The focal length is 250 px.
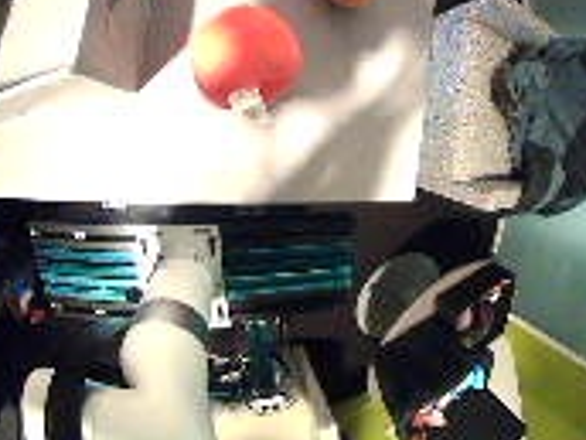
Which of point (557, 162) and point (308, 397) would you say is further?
point (308, 397)

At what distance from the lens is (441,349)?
741 millimetres

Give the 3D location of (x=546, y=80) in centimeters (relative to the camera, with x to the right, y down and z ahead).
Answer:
(100.7, -56.9, 59.8)

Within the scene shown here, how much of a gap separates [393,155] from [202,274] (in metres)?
0.35

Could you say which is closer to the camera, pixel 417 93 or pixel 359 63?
pixel 359 63

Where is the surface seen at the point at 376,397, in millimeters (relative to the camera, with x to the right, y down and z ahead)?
(328, 823, 1000)

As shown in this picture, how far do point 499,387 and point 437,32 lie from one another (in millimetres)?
2014

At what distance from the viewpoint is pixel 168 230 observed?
38.2 centimetres

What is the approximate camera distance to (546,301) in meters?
1.21

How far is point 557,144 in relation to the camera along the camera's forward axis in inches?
26.20

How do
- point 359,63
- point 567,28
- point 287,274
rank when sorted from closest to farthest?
point 359,63, point 287,274, point 567,28

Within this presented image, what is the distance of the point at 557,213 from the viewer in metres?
0.83

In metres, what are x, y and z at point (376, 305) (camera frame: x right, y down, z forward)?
(0.483, 0.529, 1.465)

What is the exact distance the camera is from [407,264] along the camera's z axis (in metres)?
1.41

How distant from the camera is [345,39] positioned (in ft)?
1.00

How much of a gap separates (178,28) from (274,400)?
0.78m

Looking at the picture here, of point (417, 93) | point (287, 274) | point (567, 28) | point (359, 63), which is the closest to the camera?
point (359, 63)

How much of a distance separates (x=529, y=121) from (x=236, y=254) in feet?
4.03

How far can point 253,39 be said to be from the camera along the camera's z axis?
0.21 metres

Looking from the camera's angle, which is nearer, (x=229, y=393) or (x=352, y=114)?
(x=352, y=114)

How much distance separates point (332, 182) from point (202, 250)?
0.735 feet

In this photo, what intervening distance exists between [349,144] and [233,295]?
1.035ft

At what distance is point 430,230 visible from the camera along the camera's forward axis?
1.39 metres
